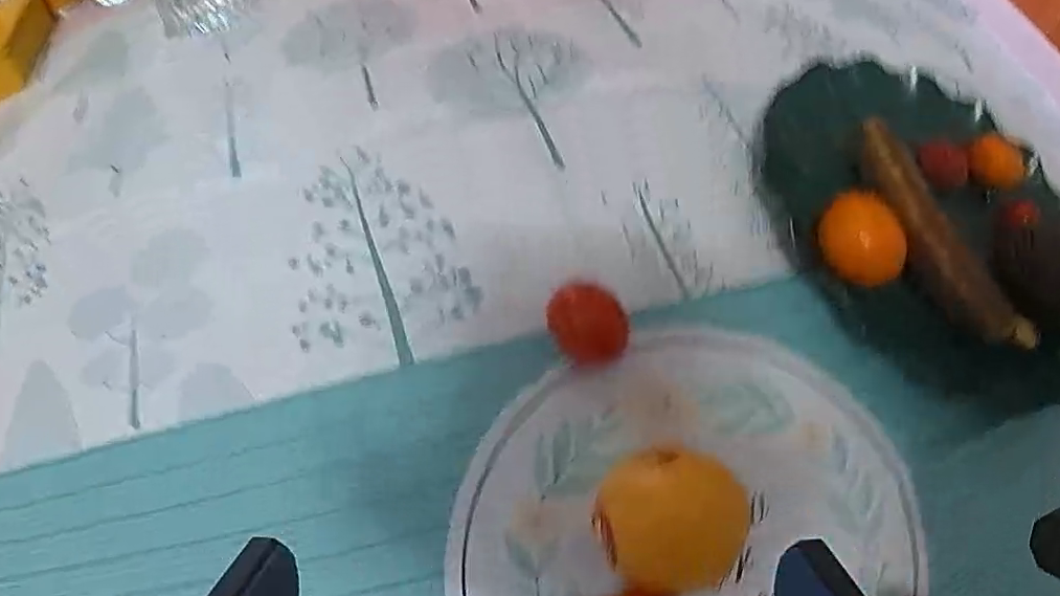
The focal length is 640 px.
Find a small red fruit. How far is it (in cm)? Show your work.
Pixel: (585, 322)
Edges: (564, 283), (612, 362)
Size in the image = √((612 - 564)² + (362 - 283)²) = 92 px
Actual size ≈ 3.6 cm
Depth = focal length × actual size / size in the image = 640 × 3.6 / 92 = 25.0 cm
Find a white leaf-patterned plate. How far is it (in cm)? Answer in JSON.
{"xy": [869, 501], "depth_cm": 24.6}
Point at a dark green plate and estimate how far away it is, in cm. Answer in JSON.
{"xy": [826, 154], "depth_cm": 31.3}
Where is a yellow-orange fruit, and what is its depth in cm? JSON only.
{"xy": [674, 522], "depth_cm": 19.7}
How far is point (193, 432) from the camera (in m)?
0.247
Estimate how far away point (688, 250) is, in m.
0.295
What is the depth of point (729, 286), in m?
0.287
